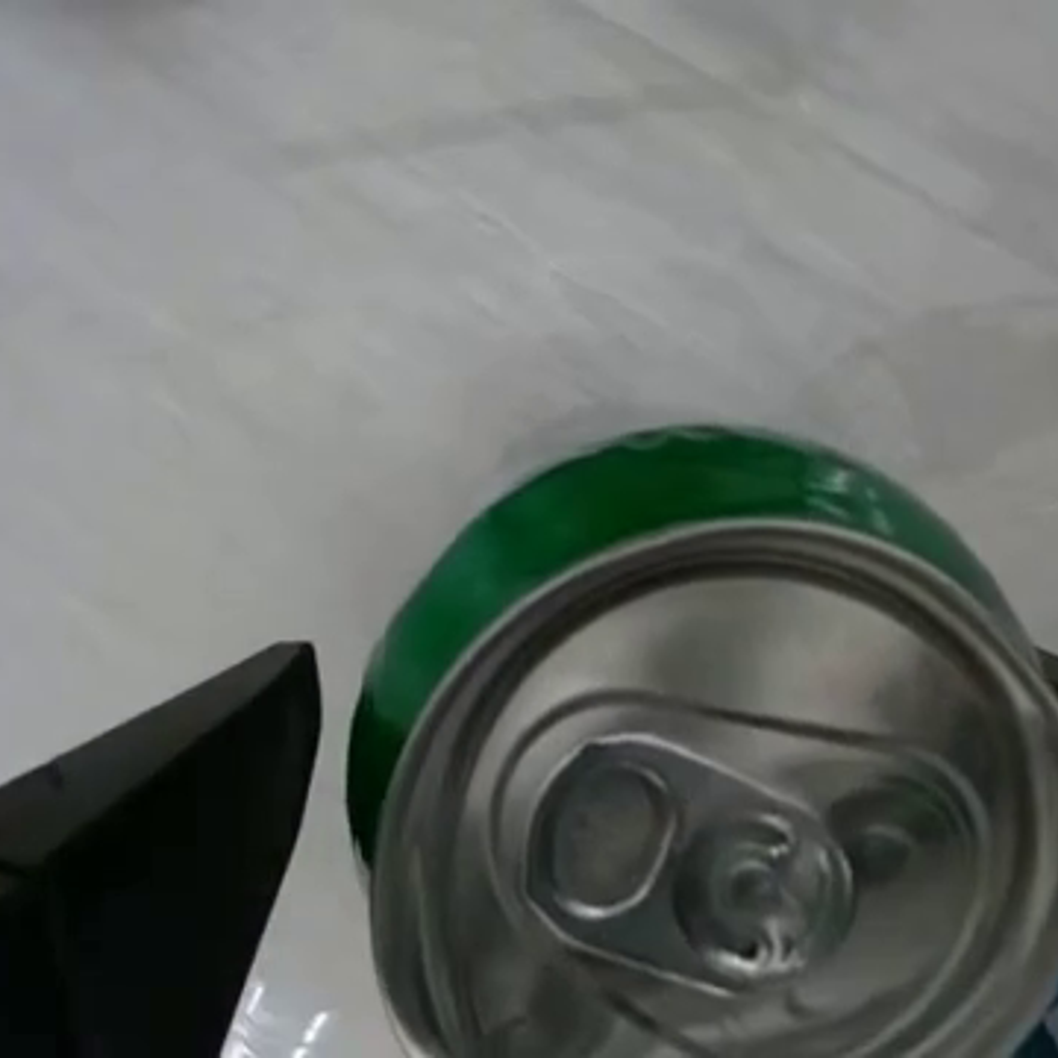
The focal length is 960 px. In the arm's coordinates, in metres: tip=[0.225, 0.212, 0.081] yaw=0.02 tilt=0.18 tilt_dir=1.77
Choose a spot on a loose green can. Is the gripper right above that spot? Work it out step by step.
Loose green can: pixel (727, 780)
Going straight down, the gripper lands at: (665, 693)
Gap right in the image ≈ 0.003 m
Gap up in the image ≈ 0.003 m
Image right, in the arm's axes = (cos(yaw), sin(yaw)) = (cos(0.02), sin(0.02)) = (1.000, 0.020)
Image up, in the arm's axes = (-sin(yaw), cos(yaw)) = (-0.020, 1.000)
Move = gap right · image right + gap up · image up = 0.003 · (1.000, 0.020) + 0.003 · (-0.020, 1.000) = (0.003, 0.003) m
Target = tip + move = (0.225, 0.212) + (0.003, 0.003) = (0.228, 0.215) m
Length of the move = √(0.003² + 0.003²) = 0.004 m
Lined up (within 0.02 m)? 0.004 < 0.02, so yes
